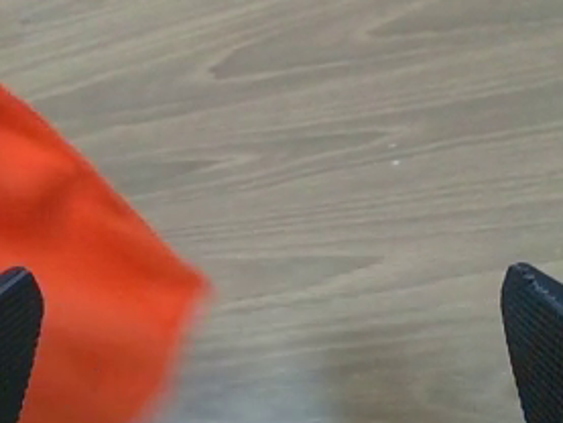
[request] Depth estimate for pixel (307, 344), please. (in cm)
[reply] 38.5
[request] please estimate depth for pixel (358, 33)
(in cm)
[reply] 46.4
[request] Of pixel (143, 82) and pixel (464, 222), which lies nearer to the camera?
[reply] pixel (464, 222)
